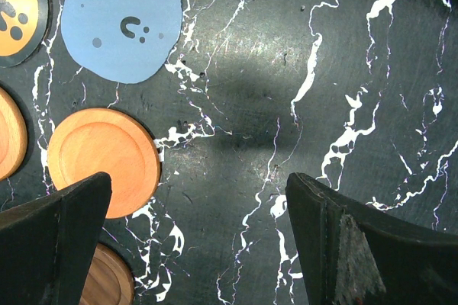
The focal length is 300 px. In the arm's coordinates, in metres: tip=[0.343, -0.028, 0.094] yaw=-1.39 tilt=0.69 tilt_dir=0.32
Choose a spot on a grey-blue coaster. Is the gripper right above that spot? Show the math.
Grey-blue coaster: pixel (120, 18)
Going straight down, the gripper lands at: (213, 145)
Error right in the picture ≈ -0.066 m
Error up in the picture ≈ 0.090 m
Picture right, in the arm's axes = (cos(yaw), sin(yaw)) = (cos(-1.39), sin(-1.39)) = (0.180, -0.984)
Picture up, in the arm's axes = (-sin(yaw), cos(yaw)) = (0.984, 0.180)
Move = error right × picture right + error up × picture up = -0.066 × (0.180, -0.984) + 0.090 × (0.984, 0.180) = (0.077, 0.081) m
New position = tip + move = (0.343, -0.028) + (0.077, 0.081) = (0.420, 0.053) m
Distance to move = √(0.077² + 0.081²) = 0.112 m
Lined up (within 0.02 m)? 0.112 ≥ 0.02, so no
